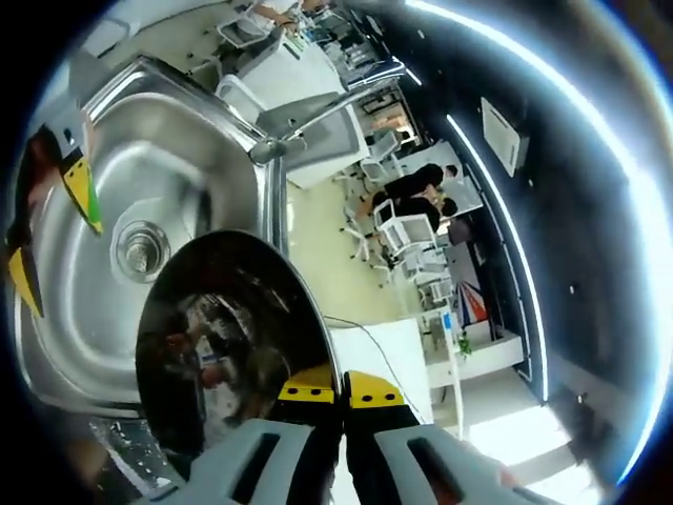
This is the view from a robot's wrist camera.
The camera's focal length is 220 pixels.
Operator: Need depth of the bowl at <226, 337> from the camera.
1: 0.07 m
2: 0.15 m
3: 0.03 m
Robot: 2
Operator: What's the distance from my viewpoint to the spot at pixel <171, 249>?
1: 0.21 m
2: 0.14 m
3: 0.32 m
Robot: 3
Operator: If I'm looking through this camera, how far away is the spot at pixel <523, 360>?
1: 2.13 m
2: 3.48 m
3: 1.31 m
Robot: 2
